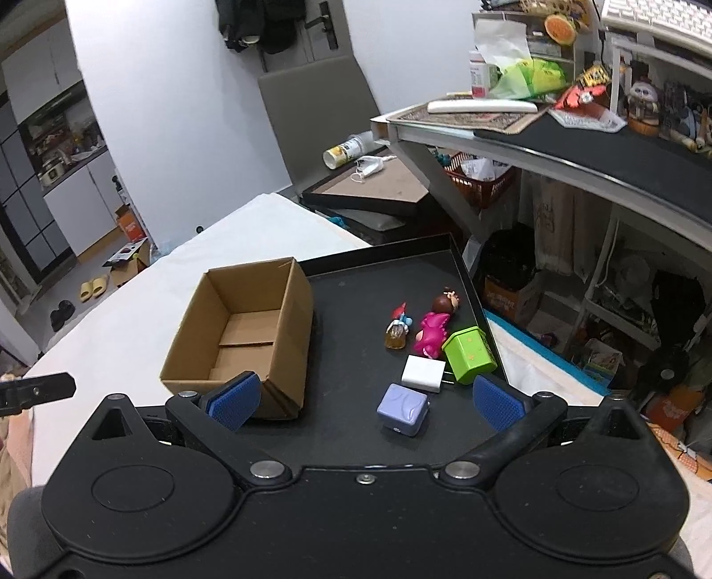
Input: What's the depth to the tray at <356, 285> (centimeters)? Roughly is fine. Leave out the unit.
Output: 53
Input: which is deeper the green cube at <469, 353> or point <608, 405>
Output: green cube at <469, 353>
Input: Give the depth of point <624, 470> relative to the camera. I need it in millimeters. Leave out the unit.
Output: 45
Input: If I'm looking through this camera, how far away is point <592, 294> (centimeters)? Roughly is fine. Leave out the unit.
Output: 62
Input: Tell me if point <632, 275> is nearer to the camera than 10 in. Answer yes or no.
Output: no
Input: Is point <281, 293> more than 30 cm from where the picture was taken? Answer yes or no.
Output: yes
